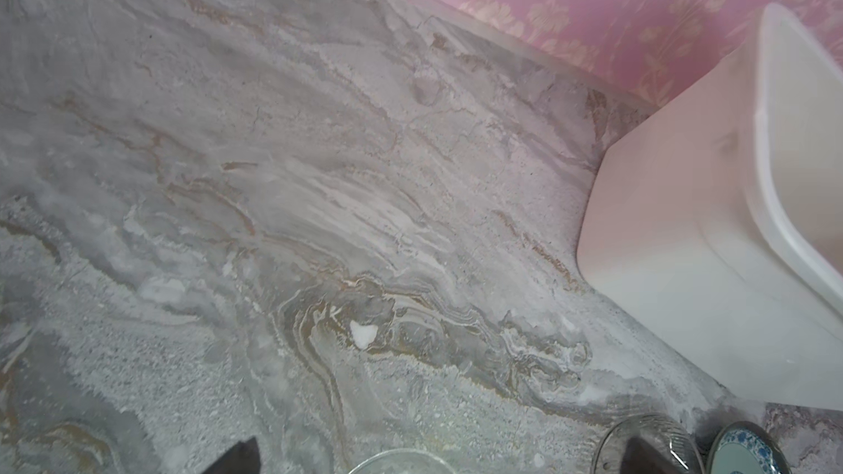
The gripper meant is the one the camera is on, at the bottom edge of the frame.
**How far does the white plastic bin at 778,239 lie from the point of view of this shot? Give it in inches.**
~8.4 inches.

**Should you shift left or right to be lined up with the white plastic bin at 778,239?**
Right.

